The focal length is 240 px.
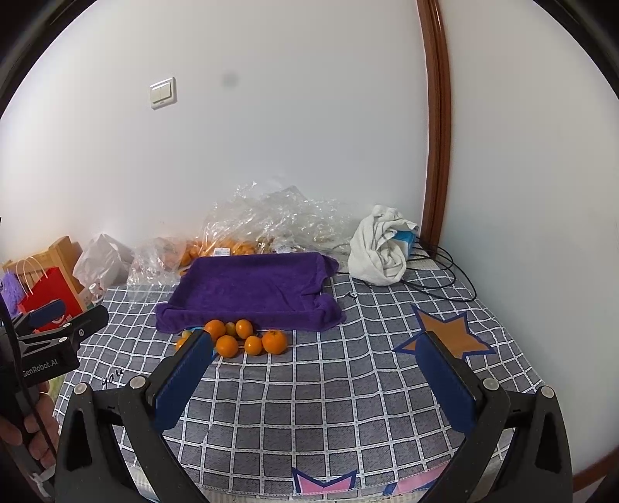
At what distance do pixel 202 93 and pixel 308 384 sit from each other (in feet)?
2.449

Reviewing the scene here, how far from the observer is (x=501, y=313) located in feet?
1.370

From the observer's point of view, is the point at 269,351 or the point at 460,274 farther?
the point at 460,274

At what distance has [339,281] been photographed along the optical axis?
0.539 meters

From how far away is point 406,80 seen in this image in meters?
0.505

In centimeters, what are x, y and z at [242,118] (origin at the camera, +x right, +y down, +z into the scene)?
(-19.6, -40.1, 54.8)

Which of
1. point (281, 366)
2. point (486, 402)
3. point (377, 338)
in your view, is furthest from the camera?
point (377, 338)

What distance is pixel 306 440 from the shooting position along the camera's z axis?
9.91 inches

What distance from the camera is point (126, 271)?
65.8cm

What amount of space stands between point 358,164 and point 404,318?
0.451 m

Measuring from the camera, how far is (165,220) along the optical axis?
675 millimetres

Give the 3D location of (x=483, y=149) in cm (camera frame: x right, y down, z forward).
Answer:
(41.3, -27.7, 42.3)

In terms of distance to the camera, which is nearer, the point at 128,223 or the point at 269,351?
the point at 269,351

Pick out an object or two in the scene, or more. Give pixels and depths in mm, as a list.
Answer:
- tray [252, 286]: 537 mm

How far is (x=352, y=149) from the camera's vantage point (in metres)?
0.619

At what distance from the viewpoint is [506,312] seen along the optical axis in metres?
0.403

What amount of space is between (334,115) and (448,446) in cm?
75.5

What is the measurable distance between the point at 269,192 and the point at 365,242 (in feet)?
1.050
